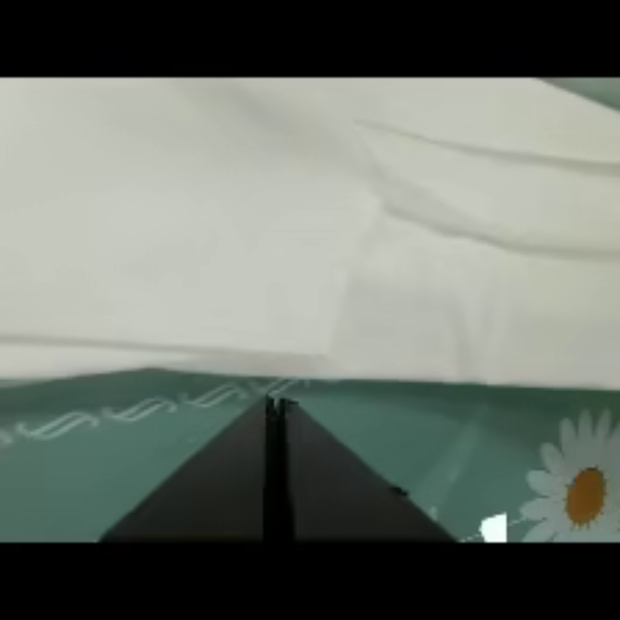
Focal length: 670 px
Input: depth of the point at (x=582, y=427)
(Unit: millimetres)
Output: About 424 mm
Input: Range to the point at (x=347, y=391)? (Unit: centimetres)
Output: About 33.8 cm
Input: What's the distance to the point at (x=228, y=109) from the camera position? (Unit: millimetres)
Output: About 295 mm
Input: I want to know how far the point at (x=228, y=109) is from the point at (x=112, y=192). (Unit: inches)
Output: About 2.5 in
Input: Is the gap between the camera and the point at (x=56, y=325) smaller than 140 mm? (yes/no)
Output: No
